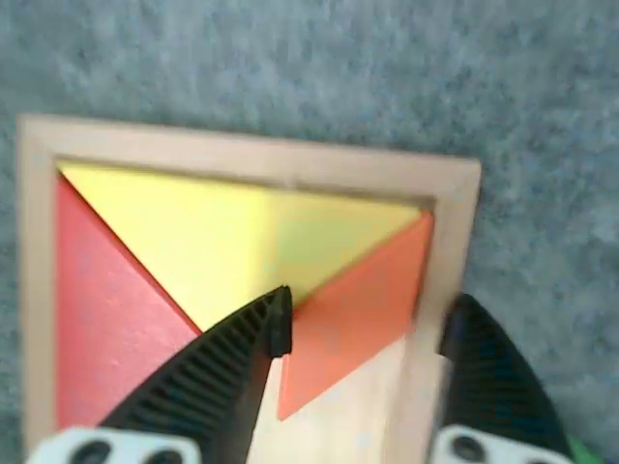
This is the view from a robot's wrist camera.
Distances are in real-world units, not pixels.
How far is the spot at pixel <209, 304> located from the spot at pixel <387, 364>? No need to be exact.
0.06 m
Estimate how far from the lens the spot at pixel <51, 113> is.
(A) 0.23 m (B) 0.06 m (C) 0.45 m (D) 0.12 m
D
Work out how far the spot at pixel <209, 304> is from the camera's viewpoint.
(A) 0.08 m (B) 0.13 m (C) 0.05 m
B
I want to know how far the spot at pixel <103, 41> is from the camera.
(A) 0.12 m (B) 0.22 m
A
how far away is the spot at pixel <387, 364> from the camera in this shot
(A) 0.07 m (B) 0.13 m
B
